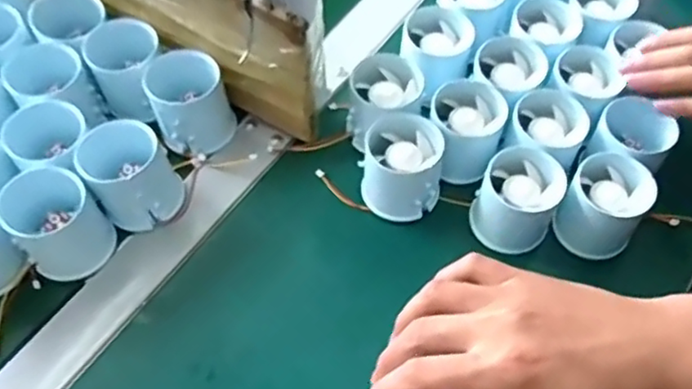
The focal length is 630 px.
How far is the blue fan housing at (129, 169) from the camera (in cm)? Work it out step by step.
Edges: (100, 124), (165, 224)
Actual span ~ 7.8 cm
Span in the image = sqrt((165 - 100)**2 + (224 - 124)**2) = 119 px
Distance from the camera = focal length * actual span / span in the image = 630 * 7.8 / 119 = 41.3 cm
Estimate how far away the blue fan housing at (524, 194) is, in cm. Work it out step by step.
Edges: (540, 150), (493, 251)
Actual span ~ 7.4 cm
Span in the image = sqrt((540 - 493)**2 + (251 - 150)**2) = 111 px
Distance from the camera = focal length * actual span / span in the image = 630 * 7.4 / 111 = 42.0 cm
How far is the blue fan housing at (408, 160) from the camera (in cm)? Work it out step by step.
Edges: (402, 111), (402, 223)
Actual span ~ 7.6 cm
Span in the image = 223 - 111 = 112 px
Distance from the camera = focal length * actual span / span in the image = 630 * 7.6 / 112 = 42.8 cm
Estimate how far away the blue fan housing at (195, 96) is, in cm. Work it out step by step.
Edges: (168, 51), (211, 155)
Actual span ~ 8.1 cm
Span in the image = sqrt((211 - 168)**2 + (155 - 51)**2) = 113 px
Distance from the camera = focal length * actual span / span in the image = 630 * 8.1 / 113 = 45.2 cm
